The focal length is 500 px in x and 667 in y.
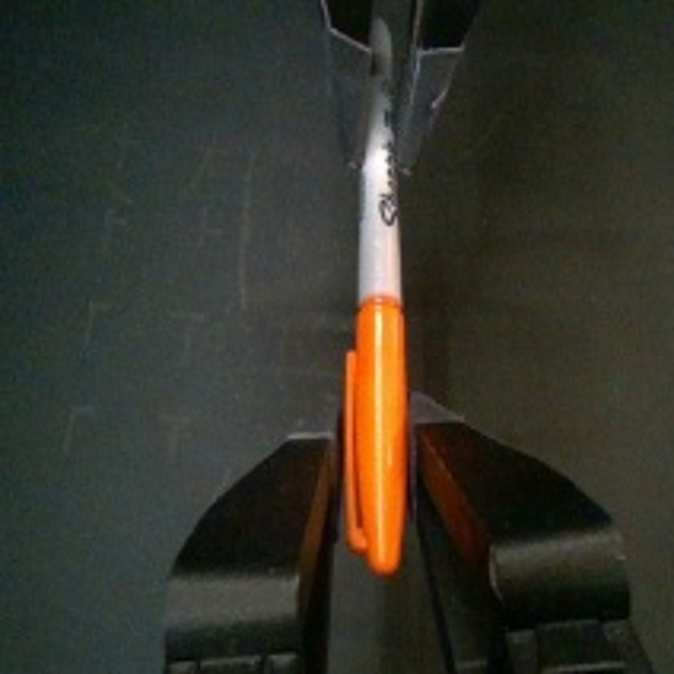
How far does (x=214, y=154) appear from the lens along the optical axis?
292 millimetres

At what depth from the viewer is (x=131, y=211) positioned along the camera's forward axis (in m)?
0.280

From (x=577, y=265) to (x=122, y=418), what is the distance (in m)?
0.251

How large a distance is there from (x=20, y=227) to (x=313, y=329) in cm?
16.6

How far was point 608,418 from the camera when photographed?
0.252 metres

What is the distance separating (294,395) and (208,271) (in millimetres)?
70

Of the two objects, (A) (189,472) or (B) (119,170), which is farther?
(B) (119,170)

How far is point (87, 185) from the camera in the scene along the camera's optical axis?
0.932ft

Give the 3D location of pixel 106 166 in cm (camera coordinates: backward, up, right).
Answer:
(-28.8, 7.3, -13.2)

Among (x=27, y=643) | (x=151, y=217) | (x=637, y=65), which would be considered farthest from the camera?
(x=637, y=65)

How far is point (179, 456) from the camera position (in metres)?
0.242

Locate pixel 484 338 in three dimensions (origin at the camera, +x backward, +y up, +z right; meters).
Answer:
(-0.263, -0.001, 0.079)

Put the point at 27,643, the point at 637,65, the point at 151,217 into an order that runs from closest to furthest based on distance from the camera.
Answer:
the point at 27,643, the point at 151,217, the point at 637,65

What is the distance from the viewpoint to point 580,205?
28.9cm

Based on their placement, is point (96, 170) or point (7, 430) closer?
point (7, 430)

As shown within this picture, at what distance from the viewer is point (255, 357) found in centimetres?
25.7

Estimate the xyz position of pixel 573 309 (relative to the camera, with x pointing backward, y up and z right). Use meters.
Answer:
(-0.269, 0.011, 0.131)

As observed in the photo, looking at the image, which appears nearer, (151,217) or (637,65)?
(151,217)

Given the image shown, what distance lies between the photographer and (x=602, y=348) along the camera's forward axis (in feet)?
0.864

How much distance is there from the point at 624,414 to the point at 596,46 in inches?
7.55

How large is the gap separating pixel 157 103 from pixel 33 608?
212 millimetres

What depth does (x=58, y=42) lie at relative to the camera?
0.312 meters

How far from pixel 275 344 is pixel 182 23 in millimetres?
177
